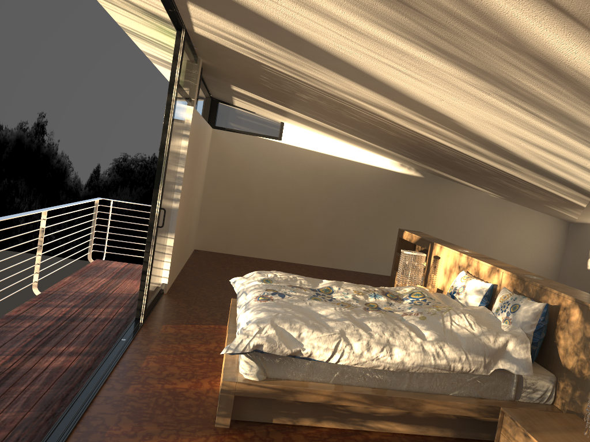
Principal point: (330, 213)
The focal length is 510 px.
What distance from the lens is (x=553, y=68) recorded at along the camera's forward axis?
8.11 ft

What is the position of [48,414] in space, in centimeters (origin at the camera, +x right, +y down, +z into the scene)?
(-147, 105, 265)

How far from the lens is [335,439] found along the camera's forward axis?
290cm

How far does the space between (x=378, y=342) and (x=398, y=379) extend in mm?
260

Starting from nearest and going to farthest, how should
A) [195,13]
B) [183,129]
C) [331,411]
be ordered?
[331,411] < [195,13] < [183,129]

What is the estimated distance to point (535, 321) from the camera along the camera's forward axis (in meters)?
3.32

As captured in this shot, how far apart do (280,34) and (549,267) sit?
7.68 meters

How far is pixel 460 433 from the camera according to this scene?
316cm

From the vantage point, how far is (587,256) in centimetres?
873

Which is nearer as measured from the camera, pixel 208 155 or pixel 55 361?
pixel 55 361

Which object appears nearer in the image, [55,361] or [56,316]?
[55,361]

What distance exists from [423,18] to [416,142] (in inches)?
144

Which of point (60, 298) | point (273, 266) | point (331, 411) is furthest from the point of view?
point (273, 266)

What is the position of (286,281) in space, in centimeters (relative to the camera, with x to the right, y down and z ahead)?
(-36, 56, 414)

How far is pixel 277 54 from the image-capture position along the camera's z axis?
401 cm

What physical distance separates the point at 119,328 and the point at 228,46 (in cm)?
248

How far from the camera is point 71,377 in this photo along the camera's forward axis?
310 centimetres

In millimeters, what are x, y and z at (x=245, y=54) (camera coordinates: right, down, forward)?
(-724, -1360, 4352)

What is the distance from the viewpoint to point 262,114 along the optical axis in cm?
832

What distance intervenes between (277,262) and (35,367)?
526 cm

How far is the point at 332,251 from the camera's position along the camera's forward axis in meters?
8.66

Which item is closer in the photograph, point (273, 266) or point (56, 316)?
point (56, 316)

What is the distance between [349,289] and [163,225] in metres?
1.65
